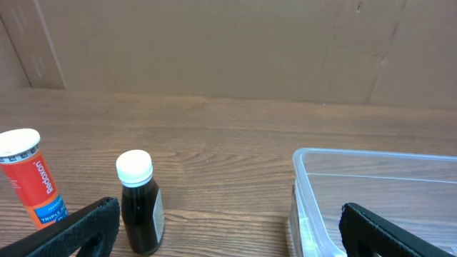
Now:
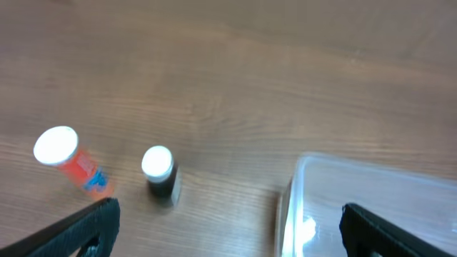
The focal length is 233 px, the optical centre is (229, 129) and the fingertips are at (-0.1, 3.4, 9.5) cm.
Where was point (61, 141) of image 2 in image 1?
[20, 137]
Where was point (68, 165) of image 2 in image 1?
[23, 165]
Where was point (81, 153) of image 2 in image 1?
[41, 158]
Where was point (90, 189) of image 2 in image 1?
[47, 219]
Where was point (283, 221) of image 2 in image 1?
[297, 244]
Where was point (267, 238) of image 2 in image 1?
out of view
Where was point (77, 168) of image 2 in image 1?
[34, 171]
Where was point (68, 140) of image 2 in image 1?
[29, 136]
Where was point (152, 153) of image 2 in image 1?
[128, 154]
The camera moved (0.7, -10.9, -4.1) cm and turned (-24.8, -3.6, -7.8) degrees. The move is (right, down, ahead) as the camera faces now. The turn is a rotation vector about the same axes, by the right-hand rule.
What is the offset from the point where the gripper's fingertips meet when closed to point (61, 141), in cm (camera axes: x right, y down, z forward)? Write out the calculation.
Match in image 1: (20, 137)
Lens distortion: small
Without the rotation = (20, 137) rotated by (24.8, 3.6, 7.8) degrees = (32, 3)
Parallax in y = 3 − 141 = -138 px
Pixels from centre = 3 − 129 = -126 px
Depth = (focal length × move down − pixels from centre × move ahead) ÷ parallax = (233 × (-10.9) − (-126) × (-4.1)) ÷ (-138) = (-2539.7 − 516.6) ÷ (-138) = -3056.3 ÷ (-138) = 22.1 cm
Right of the camera ≈ -16.2 cm
Down from the camera ≈ 1.2 cm
From the fingertips = (right, down, depth) − fingertips = (-16.2, 1.2, 22.1) − (-0.1, 3.4, 9.5) = (-16.1, -2.2, 12.6) cm
Between the fingers? no
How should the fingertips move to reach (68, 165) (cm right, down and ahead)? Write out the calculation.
Match in image 1: (23, 165)
Lens distortion: small
Without the rotation = (23, 165) rotated by (24.8, 3.6, 7.8) degrees = (42, 35)
Parallax in y = 35 − 165 = -130 px
Pixels from centre = 35 − 129 = -94 px
Depth = (focal length × move down − pixels from centre × move ahead) ÷ parallax = (233 × (-10.9) − (-94) × (-4.1)) ÷ (-130) = (-2539.7 − 385.4) ÷ (-130) = -2925.1 ÷ (-130) = 22.5 cm
Right of the camera ≈ -15.7 cm
Down from the camera ≈ 3.6 cm
From the fingertips = (right, down, depth) − fingertips = (-15.7, 3.6, 22.5) − (-0.1, 3.4, 9.5) = (-15.6, 0.2, 13.0) cm
Between the fingers? no
